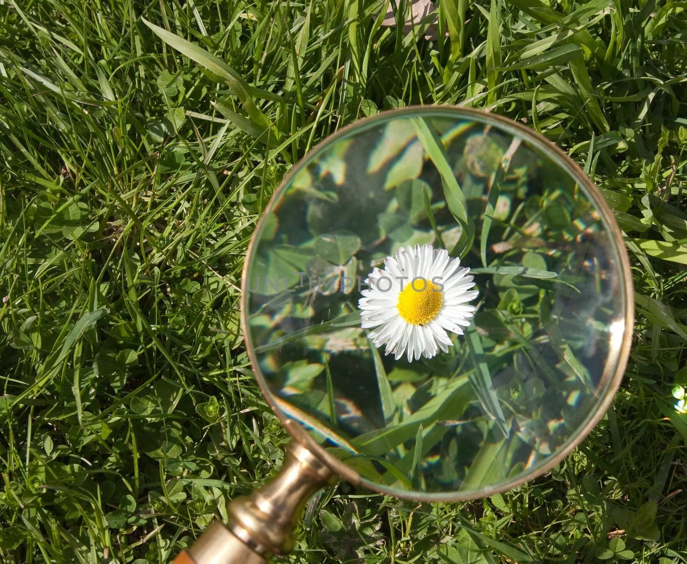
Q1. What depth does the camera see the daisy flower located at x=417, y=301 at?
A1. 196 millimeters

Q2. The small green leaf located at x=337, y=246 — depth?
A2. 185 millimeters

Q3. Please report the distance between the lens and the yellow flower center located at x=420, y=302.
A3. 196 millimeters

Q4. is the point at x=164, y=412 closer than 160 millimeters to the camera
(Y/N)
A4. N

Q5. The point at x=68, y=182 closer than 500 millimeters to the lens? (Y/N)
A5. Y

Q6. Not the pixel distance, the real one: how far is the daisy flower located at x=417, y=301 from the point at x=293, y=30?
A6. 69 millimeters

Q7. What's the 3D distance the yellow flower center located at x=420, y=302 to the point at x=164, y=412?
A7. 59 millimeters

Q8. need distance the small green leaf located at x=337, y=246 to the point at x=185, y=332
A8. 45 millimeters

